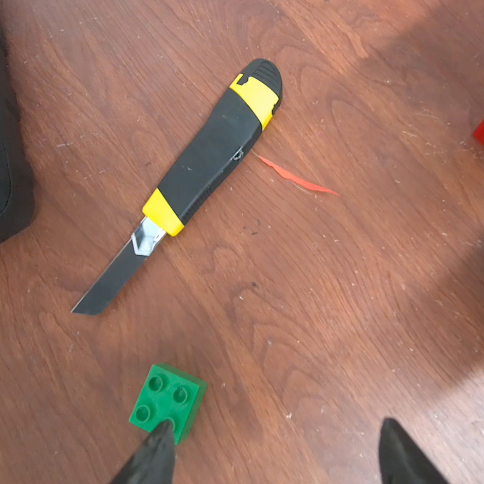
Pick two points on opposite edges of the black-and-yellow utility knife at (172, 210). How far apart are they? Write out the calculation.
True span ≈ 20.6 cm
Opposite edges: (100, 313), (276, 66)
Apparent span = √((276 - 100)² + (313 - 66)²) = 303 px
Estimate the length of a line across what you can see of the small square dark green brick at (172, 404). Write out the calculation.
True span ≈ 3.4 cm
Opposite edges: (141, 391), (196, 414)
Apparent span = √((196 - 141)² + (414 - 391)²) = 60 px
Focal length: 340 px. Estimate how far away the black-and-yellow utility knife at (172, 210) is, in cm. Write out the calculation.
Depth = focal length · true span / apparent span = 340 · 20.6 / 303 = 23.1 cm
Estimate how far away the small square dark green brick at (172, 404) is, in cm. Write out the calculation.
Depth = focal length · true span / apparent span = 340 · 3.4 / 60 = 19.3 cm
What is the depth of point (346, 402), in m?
0.207
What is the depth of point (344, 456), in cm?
19.9
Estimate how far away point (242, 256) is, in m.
0.235
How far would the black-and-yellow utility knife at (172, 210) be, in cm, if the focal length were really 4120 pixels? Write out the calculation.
Depth = focal length · true span / apparent span = 4120 · 20.6 / 303 = 280.1 cm
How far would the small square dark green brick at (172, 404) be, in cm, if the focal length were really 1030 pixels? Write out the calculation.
Depth = focal length · true span / apparent span = 1030 · 3.4 / 60 = 58.4 cm
